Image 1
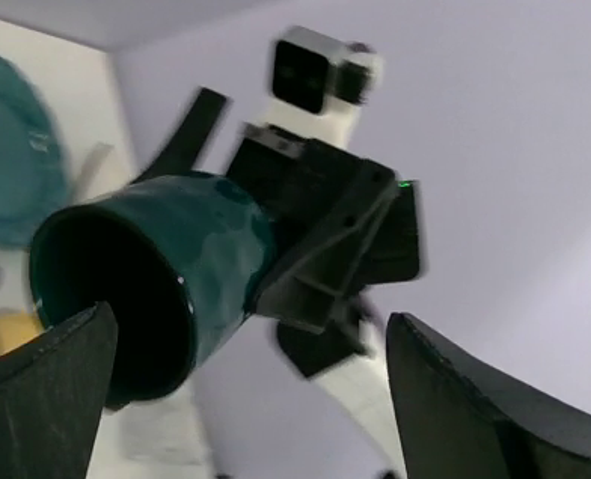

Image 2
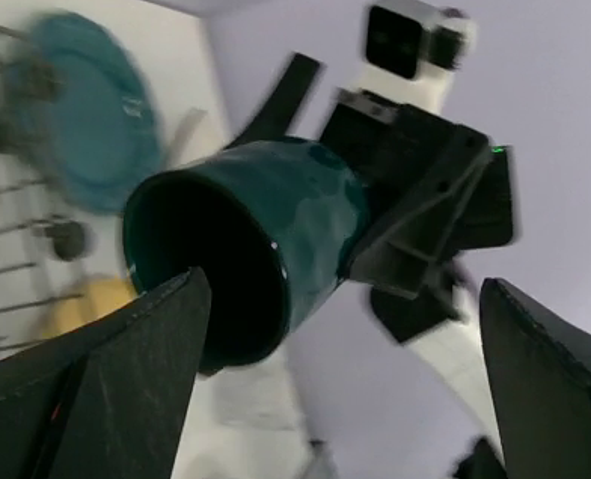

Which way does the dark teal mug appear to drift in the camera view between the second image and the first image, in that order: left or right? left
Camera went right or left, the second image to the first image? right
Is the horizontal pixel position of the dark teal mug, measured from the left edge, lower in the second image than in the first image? no
